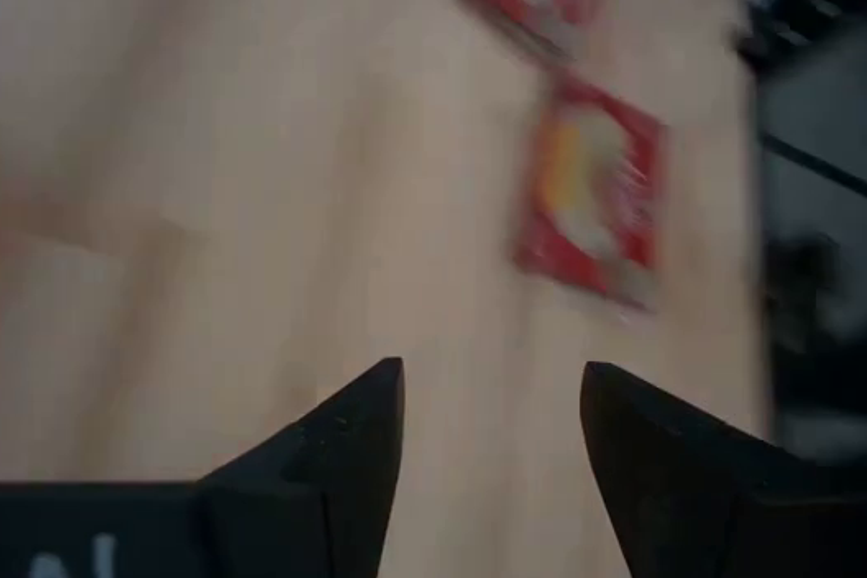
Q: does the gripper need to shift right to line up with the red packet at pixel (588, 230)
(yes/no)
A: Yes
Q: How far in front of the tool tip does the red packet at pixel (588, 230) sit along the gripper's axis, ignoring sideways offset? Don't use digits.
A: Twenty-six centimetres
